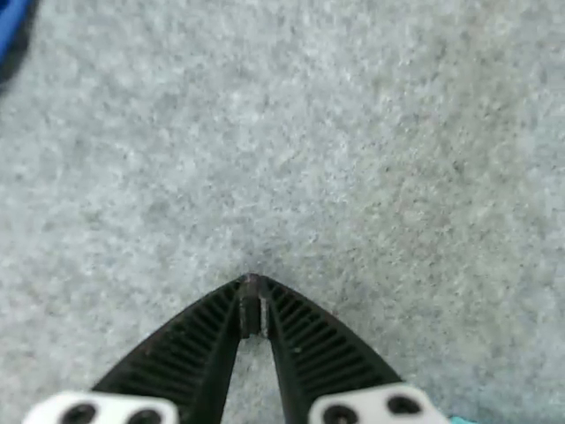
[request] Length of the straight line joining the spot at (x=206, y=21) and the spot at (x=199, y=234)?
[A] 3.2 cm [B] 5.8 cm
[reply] B
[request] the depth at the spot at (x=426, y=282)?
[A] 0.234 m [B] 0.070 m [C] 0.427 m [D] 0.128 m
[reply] D
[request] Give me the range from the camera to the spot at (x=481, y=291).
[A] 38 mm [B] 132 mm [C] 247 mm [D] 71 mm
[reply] B
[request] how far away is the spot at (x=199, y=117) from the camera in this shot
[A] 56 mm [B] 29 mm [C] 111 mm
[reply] C
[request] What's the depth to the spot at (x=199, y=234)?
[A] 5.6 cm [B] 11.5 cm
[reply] B
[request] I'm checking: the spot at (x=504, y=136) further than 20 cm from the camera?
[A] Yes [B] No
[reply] B
